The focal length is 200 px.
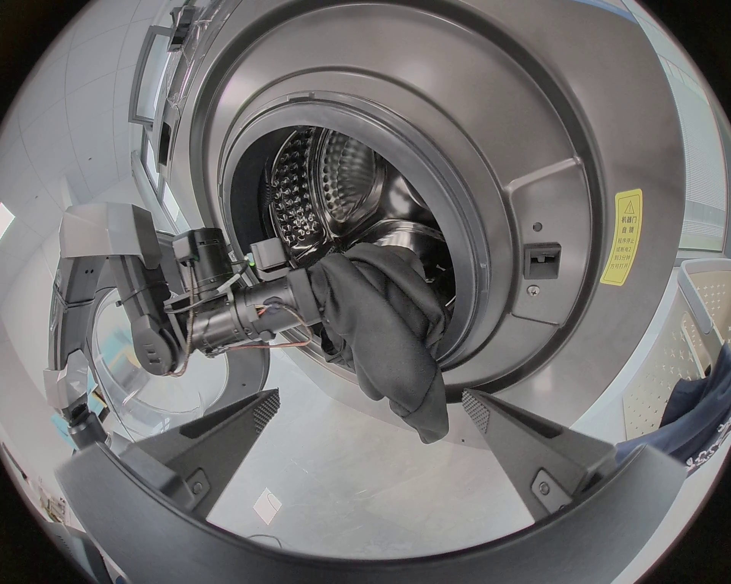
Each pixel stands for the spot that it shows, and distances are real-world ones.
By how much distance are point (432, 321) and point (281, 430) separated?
67.3 centimetres

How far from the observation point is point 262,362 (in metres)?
0.351

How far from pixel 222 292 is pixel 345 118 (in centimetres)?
17.2

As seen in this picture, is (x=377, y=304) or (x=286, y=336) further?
(x=286, y=336)

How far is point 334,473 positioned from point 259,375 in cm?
32.9

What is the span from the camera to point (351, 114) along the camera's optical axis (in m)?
0.086

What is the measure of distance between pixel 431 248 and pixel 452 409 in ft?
1.069

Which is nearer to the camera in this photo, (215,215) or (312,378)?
(215,215)

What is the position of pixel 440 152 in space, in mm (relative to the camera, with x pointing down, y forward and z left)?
(-71, 84, -38)

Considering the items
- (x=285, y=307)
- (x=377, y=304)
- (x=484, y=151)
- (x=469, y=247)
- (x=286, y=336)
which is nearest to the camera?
(x=484, y=151)

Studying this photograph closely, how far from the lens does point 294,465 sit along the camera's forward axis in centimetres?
43.4

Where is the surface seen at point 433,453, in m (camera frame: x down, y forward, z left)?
(0.372, 0.364, -0.154)

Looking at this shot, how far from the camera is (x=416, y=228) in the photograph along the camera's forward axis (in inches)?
16.10

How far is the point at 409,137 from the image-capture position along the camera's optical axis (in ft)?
0.277

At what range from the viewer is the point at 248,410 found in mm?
67

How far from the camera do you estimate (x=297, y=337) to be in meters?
0.372

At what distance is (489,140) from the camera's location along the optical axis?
71 mm

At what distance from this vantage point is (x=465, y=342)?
15.7cm

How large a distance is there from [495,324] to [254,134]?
9.47 inches

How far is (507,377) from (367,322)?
0.488 feet

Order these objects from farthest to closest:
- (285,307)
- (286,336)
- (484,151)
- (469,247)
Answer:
(286,336) → (285,307) → (469,247) → (484,151)

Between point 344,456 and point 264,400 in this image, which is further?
point 344,456

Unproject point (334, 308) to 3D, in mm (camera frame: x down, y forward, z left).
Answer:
(14, 162, 26)
